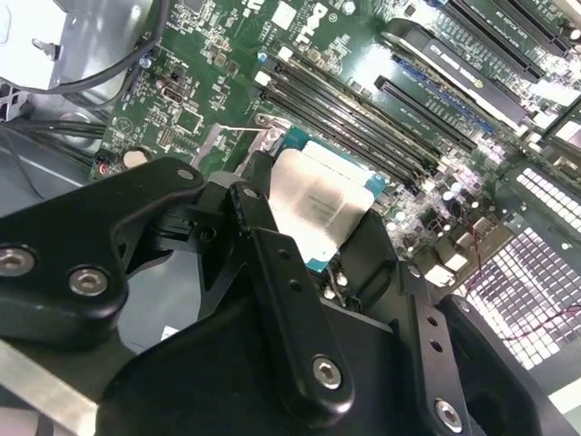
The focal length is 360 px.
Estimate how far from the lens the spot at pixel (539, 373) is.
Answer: 22.0 cm
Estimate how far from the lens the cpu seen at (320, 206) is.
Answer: 14.5 cm
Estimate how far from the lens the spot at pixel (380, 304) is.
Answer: 11.3 cm
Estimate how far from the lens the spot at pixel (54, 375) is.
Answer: 5.4 cm
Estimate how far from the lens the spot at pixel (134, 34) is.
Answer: 25.0 cm
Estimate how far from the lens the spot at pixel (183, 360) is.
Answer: 6.1 cm
